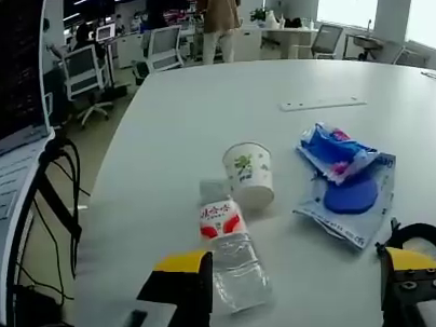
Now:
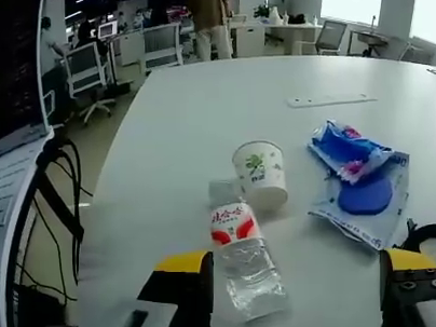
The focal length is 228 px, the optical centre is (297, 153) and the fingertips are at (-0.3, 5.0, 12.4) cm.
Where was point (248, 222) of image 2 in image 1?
[234, 218]
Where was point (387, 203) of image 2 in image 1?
[372, 203]
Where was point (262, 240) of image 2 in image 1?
[247, 235]
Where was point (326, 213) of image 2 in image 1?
[310, 211]
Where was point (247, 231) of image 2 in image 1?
[233, 226]
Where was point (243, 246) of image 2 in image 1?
[229, 240]
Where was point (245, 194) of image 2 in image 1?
[233, 193]
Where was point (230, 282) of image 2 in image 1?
[217, 275]
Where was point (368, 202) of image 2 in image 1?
[353, 202]
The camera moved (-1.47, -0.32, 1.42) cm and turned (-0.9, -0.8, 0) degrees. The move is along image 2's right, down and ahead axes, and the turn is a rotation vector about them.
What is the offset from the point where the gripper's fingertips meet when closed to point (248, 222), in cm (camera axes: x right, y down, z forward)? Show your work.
In image 1: (234, 218)
Lens distortion: too large to triangulate
Estimated depth: about 21.3 cm
Right of the camera: about -4.8 cm
Down from the camera: about 6.8 cm
From the fingertips = (right, down, depth) - fingertips = (-4.8, 6.8, 21.3) - (-0.3, 5.0, 12.4) = (-4.5, 1.8, 8.9) cm
Between the fingers? no
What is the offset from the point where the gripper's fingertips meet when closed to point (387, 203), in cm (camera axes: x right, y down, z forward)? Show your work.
In image 1: (372, 203)
Lens distortion: too large to triangulate
Estimated depth: about 30.7 cm
Right of the camera: about 13.2 cm
Down from the camera: about 7.3 cm
From the fingertips = (right, down, depth) - fingertips = (13.2, 7.3, 30.7) - (-0.3, 5.0, 12.4) = (13.5, 2.3, 18.3) cm
Between the fingers? no
